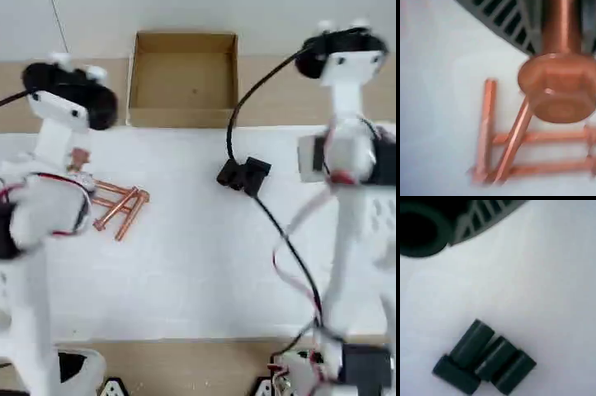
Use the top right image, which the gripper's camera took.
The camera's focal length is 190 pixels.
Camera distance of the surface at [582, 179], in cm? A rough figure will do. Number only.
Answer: 27
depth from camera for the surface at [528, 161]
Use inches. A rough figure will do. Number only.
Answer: 12
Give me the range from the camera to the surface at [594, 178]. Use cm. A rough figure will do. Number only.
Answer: 27
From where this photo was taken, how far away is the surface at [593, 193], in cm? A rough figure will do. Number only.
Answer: 27
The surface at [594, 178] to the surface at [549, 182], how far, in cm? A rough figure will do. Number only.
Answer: 6
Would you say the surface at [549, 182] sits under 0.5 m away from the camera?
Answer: Yes
